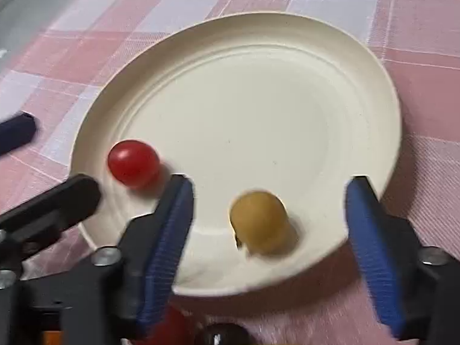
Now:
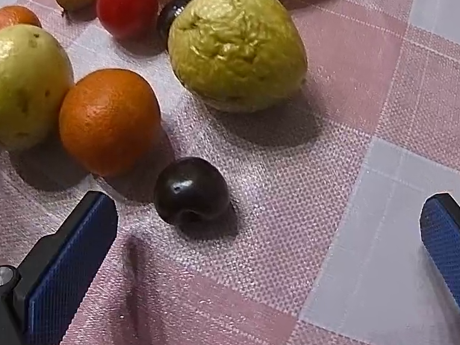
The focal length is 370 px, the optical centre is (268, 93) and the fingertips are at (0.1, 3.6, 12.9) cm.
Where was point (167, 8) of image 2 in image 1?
[203, 332]
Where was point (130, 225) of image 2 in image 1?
out of view
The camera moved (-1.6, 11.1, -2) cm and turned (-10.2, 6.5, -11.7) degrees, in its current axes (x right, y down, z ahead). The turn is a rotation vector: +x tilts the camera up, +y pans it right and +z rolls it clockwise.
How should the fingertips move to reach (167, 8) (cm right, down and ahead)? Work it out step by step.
In image 1: (203, 332)
Lens distortion: too large to triangulate
Depth ≈ 16.4 cm
Right of the camera ≈ -4.7 cm
Down from the camera ≈ -4.0 cm
Offset = (right, down, depth) - fingertips = (-4.7, -4.0, 16.4) - (0.1, 3.6, 12.9) = (-4.8, -7.6, 3.5) cm
Between the fingers? no
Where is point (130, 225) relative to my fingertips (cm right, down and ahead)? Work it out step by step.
In image 1: out of view, so can't triangulate
Depth ≈ 12.5 cm
Right of the camera ≈ -5.2 cm
Down from the camera ≈ 4.9 cm
Offset = (right, down, depth) - fingertips = (-5.2, 4.9, 12.5) - (0.1, 3.6, 12.9) = (-5.3, 1.3, -0.4) cm
Between the fingers? no
